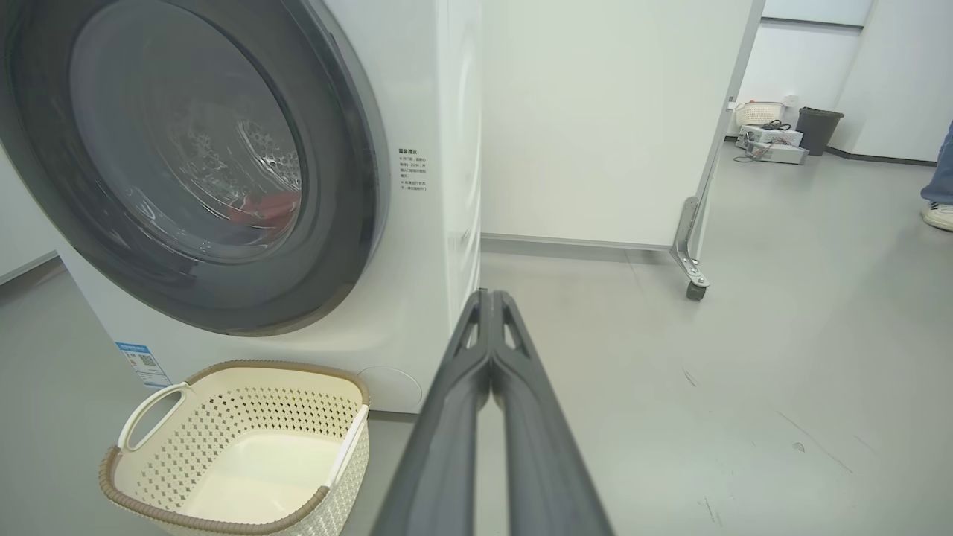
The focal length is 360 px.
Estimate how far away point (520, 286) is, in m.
1.058
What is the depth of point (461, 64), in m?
0.459
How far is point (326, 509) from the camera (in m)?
0.418
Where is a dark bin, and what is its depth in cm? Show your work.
Location: (819, 123)
Edge pixels: (796, 127), (832, 135)
Size in the image = √((832 − 796)² + (135 − 127)²) = 37 px
Physical size ≈ 31.1 cm
Depth = focal length × physical size / size in the image = 360 × 31.1 / 37 = 302.6 cm
